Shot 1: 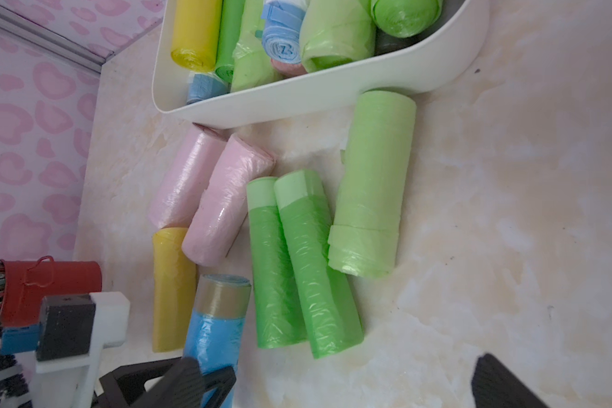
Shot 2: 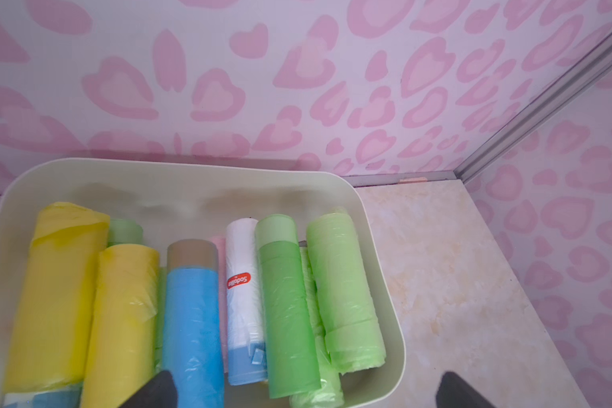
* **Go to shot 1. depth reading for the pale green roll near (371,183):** 23.6 centimetres.
